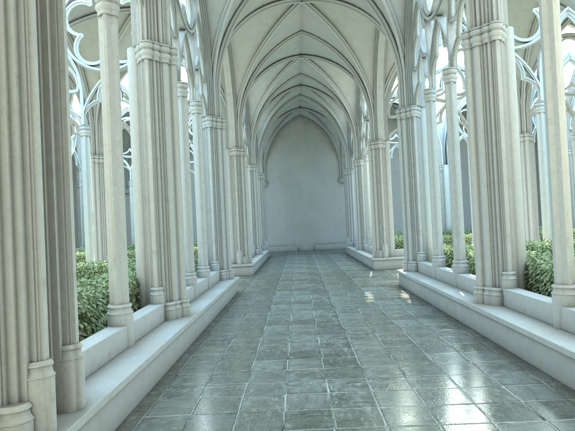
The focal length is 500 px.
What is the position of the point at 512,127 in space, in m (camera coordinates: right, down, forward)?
(3.02, -1.18, 6.66)

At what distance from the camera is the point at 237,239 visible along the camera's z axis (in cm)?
1575

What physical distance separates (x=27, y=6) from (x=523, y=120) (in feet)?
51.6

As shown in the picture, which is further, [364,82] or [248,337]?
[364,82]

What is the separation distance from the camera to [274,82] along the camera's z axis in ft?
63.9

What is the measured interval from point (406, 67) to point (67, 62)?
9.16 m

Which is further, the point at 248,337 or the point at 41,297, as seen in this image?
the point at 248,337

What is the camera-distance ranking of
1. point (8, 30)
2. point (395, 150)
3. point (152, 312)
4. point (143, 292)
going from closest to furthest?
1. point (8, 30)
2. point (152, 312)
3. point (143, 292)
4. point (395, 150)

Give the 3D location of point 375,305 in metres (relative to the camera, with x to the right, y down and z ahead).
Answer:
(1.60, 1.64, 9.03)

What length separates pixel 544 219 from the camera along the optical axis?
37.1 feet

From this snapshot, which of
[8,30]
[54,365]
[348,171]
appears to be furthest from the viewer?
[348,171]

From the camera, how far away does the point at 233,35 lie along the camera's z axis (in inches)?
475

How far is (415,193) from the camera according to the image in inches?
437

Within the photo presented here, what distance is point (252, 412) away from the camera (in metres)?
4.14

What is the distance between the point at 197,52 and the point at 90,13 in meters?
3.94

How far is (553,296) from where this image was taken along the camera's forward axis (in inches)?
201

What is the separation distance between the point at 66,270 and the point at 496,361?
14.2 feet

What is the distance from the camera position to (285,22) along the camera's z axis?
14.8 metres

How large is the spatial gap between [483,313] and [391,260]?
9386 millimetres

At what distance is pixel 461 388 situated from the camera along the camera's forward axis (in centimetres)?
448

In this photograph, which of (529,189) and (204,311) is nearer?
(204,311)

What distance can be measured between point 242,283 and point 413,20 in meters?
7.79

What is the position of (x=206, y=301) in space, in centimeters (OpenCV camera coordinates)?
(-131, 140, 807)
